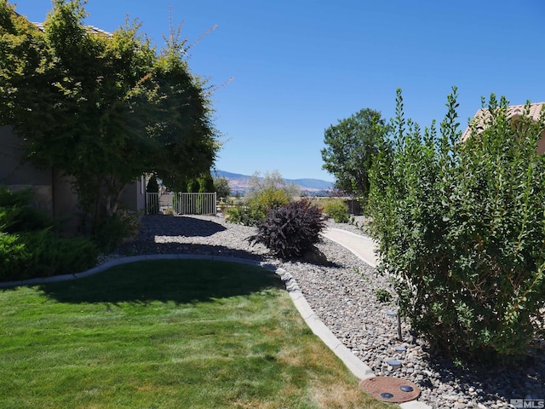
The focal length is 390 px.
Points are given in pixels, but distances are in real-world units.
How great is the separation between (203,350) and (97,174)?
661cm

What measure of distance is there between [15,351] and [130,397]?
165 cm

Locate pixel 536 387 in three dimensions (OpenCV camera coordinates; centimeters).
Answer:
(247, 172, 363)

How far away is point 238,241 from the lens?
1213 centimetres

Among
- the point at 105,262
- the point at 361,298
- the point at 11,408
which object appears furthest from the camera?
the point at 105,262

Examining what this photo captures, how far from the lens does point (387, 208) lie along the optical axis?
4.31 meters

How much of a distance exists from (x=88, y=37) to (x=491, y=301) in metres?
9.20

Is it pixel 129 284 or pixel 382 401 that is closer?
pixel 382 401

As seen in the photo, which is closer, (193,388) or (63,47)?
(193,388)

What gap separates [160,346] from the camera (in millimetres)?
4336

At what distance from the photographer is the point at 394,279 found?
4.27 m

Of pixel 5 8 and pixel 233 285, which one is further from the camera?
pixel 5 8

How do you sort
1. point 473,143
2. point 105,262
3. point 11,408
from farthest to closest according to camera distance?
point 105,262, point 473,143, point 11,408

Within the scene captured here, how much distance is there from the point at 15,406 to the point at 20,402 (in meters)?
0.06

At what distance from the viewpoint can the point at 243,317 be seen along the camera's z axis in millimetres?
5469

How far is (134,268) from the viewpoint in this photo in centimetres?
797

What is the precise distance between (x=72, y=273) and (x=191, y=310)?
309 centimetres

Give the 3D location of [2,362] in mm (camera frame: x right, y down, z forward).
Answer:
(-2663, 1556, 3805)

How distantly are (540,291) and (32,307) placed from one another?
611cm

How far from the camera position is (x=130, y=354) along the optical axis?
4086mm

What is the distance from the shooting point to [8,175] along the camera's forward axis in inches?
367

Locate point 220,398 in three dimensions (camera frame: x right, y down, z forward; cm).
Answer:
(-45, 170, 338)

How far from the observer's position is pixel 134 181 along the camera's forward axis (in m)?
11.1
